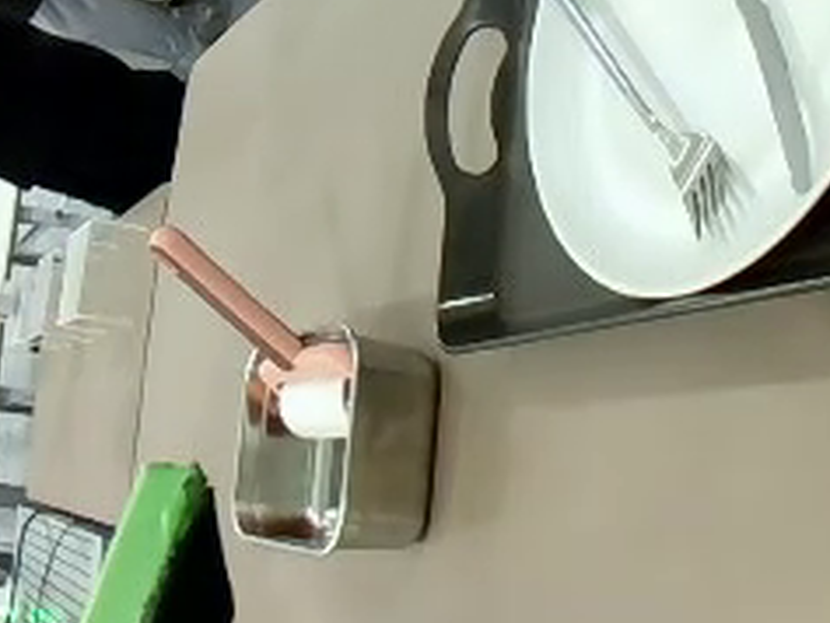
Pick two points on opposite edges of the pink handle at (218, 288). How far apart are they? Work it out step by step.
Actual size ≈ 10.6 cm
Opposite edges: (155, 232), (293, 356)
Apparent size = sqrt((293 - 155)^2 + (356 - 232)^2) = 186 px
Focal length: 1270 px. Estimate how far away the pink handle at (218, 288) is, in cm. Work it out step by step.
Depth = focal length * actual size / apparent size = 1270 * 10.6 / 186 = 72.4 cm
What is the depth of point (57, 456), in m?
2.53
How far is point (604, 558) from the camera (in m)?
0.53
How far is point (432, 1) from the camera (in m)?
0.81
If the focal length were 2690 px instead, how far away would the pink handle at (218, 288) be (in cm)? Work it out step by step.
Depth = focal length * actual size / apparent size = 2690 * 10.6 / 186 = 153.3 cm
